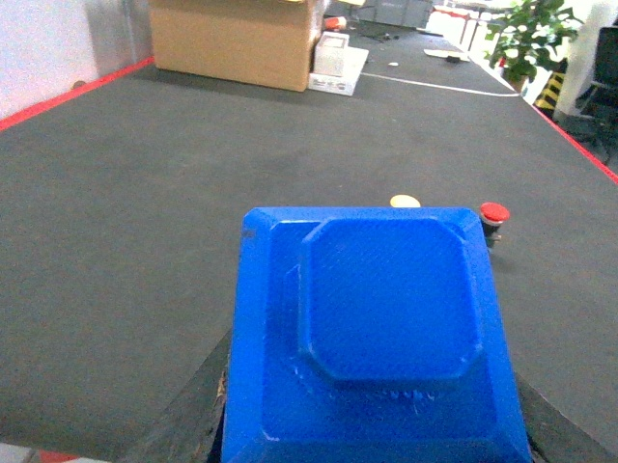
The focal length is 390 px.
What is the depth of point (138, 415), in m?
0.346
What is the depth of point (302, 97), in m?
1.123
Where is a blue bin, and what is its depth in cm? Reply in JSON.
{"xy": [370, 357], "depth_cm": 6.1}
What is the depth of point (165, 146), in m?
0.774
